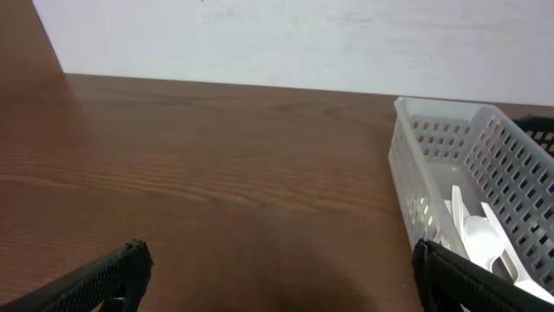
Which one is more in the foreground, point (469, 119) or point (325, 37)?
Point (469, 119) is closer to the camera.
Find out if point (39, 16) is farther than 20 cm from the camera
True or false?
True
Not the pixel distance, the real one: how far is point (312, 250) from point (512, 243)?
It comes to 20.8 cm.
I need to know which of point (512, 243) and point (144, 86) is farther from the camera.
I think point (144, 86).
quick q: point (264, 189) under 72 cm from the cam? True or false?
True
